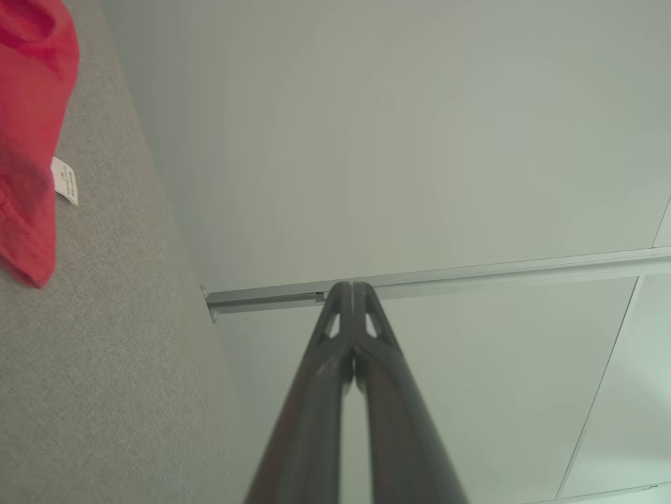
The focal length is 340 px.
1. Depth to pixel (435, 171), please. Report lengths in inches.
25.5 in from the camera.
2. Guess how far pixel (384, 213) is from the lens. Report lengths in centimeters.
About 68.5 cm from the camera.
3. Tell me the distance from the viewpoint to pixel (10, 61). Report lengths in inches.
5.7 in, roughly.
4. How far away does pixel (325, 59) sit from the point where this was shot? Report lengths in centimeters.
Roughly 56.1 cm.
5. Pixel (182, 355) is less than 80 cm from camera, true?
Yes.
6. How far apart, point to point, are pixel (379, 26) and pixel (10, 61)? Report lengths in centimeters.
52.3 cm or so.
